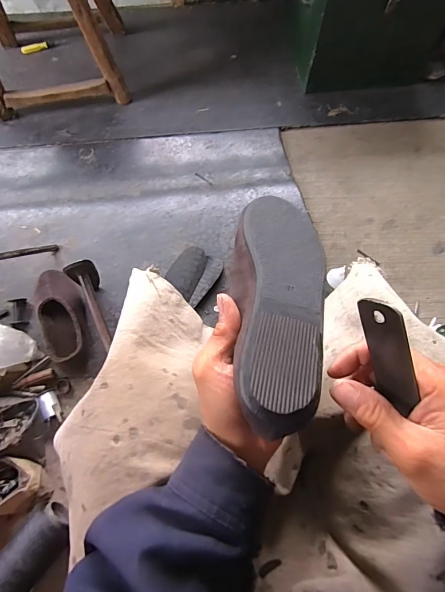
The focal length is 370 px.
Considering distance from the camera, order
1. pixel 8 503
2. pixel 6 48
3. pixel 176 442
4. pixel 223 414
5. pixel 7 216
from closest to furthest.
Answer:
pixel 223 414 < pixel 176 442 < pixel 8 503 < pixel 7 216 < pixel 6 48

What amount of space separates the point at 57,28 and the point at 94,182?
542 millimetres

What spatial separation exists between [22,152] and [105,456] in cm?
86.0

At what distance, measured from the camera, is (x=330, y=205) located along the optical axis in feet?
2.97

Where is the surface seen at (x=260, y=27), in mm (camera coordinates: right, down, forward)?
(117, -819, 1029)

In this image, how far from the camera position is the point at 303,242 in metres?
0.34

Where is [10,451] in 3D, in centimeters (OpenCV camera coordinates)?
(-35.6, 25.6, 65.9)

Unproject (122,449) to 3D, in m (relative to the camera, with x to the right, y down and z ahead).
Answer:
(-0.084, 0.127, 0.330)

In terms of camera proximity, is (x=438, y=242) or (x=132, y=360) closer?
(x=132, y=360)

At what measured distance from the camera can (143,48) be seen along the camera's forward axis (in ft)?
3.31

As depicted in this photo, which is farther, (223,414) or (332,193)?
(332,193)

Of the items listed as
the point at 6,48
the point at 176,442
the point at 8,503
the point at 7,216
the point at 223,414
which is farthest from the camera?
the point at 6,48

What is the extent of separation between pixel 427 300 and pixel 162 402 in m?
0.71

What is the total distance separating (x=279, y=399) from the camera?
0.26m

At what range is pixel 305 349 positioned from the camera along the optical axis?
27.7cm

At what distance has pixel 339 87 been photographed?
0.96m

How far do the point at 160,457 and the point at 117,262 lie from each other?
1.844 ft

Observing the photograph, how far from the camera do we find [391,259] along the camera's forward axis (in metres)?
0.86

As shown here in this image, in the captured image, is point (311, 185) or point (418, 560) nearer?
point (418, 560)

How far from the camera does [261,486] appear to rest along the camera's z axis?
29.6 cm

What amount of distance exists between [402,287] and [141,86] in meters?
0.86

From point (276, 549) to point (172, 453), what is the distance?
13.9cm

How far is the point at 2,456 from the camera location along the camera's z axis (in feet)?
2.15
